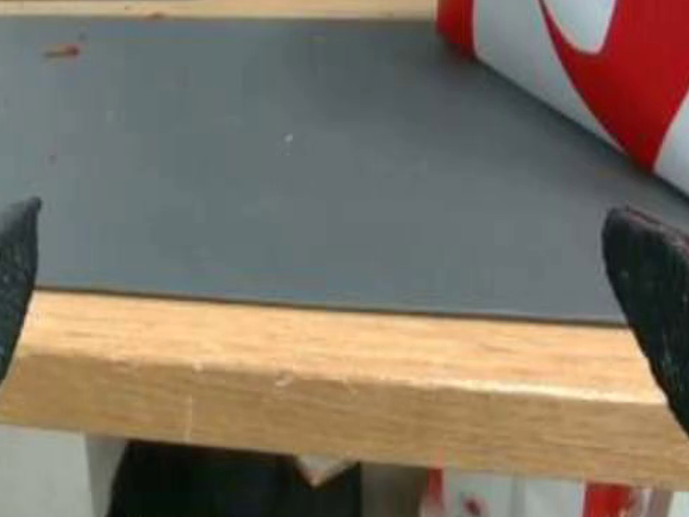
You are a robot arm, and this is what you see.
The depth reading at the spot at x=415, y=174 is 31 centimetres.
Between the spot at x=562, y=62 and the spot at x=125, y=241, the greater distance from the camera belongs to the spot at x=562, y=62.
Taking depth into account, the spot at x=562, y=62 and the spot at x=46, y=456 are 97 centimetres apart.
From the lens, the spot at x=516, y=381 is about 20 centimetres away.
